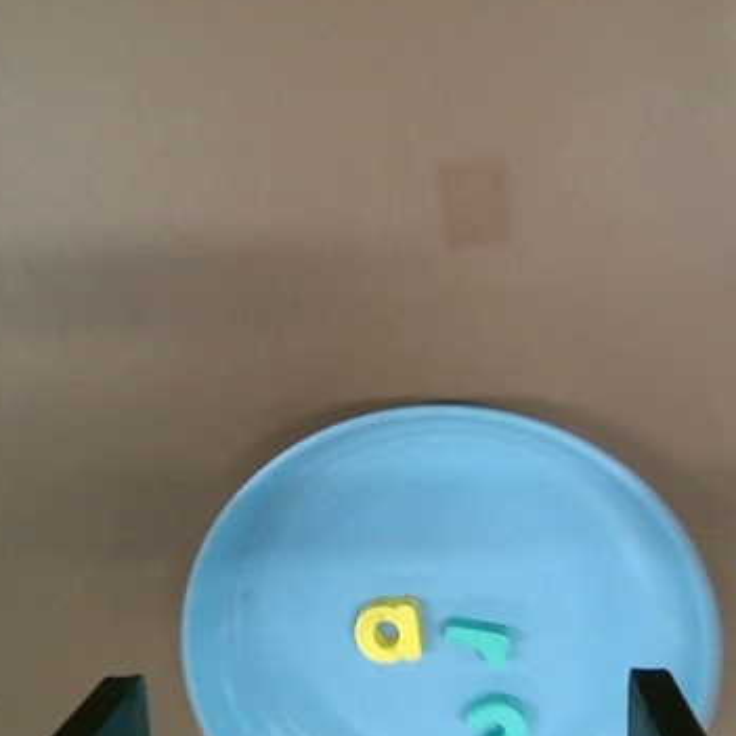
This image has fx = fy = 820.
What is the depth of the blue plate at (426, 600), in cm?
30.3
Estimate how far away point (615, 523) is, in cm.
30.2
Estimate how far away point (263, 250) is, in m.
0.295
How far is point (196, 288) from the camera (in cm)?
29.9
